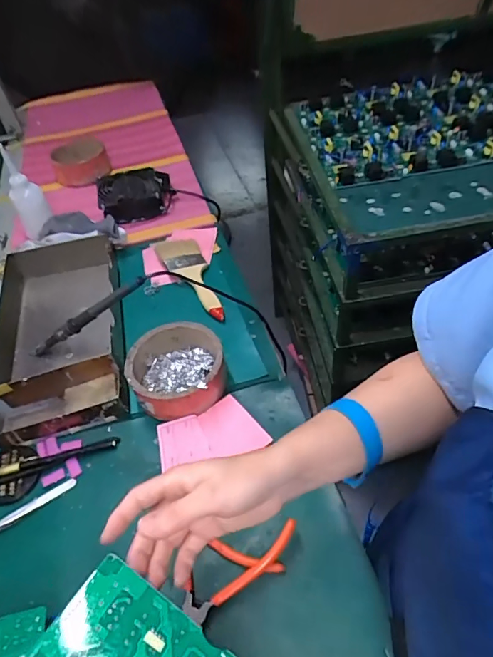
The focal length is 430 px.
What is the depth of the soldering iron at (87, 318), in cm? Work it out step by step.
Opposite edges: (35, 352), (146, 277)
Real span across the line of sight ≈ 18.5 cm
Span in the image = √((146 - 35)² + (352 - 277)²) = 134 px
Depth = focal length · real span / span in the image = 430 · 18.5 / 134 = 59.4 cm
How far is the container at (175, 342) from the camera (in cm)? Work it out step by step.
Opposite edges: (123, 371), (225, 371)
Real span across the line of sight ≈ 13.3 cm
Span in the image = 225 - 123 = 102 px
Depth = focal length · real span / span in the image = 430 · 13.3 / 102 = 56.1 cm
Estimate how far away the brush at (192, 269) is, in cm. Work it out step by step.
Opposite edges: (176, 239), (220, 322)
Real span across the line of sight ≈ 15.2 cm
Span in the image = √((220 - 176)² + (322 - 239)²) = 94 px
Depth = focal length · real span / span in the image = 430 · 15.2 / 94 = 69.5 cm
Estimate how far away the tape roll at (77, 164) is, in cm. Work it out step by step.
Opposite edges: (54, 171), (107, 152)
Real span across the line of sight ≈ 12.8 cm
Span in the image = √((107 - 54)² + (171 - 152)²) = 56 px
Depth = focal length · real span / span in the image = 430 · 12.8 / 56 = 98.3 cm
